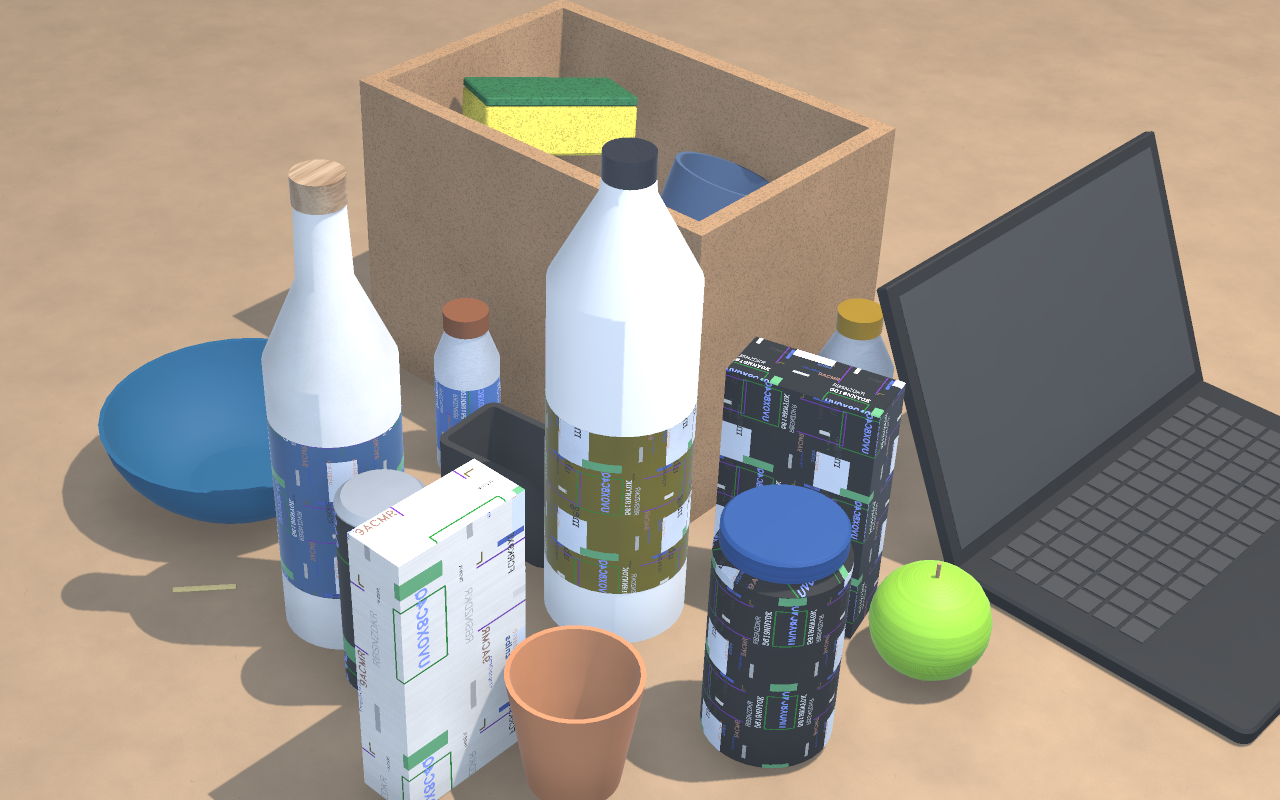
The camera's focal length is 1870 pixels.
[request] Camera distance of the jar at [775, 625]?
[reply] 0.98 m
[request] Camera distance of the laptop at [1097, 443]?
[reply] 1.28 m
[request] Camera distance of the bottle at [324, 398]?
[reply] 1.01 m
[request] Camera distance of the spot at pixel [14, 450]?
[reply] 1.27 m
[request] Camera distance of the spot at pixel [1126, 251]?
[reply] 1.30 m
[request] Camera distance of the spot at pixel [517, 560]?
[reply] 0.98 m
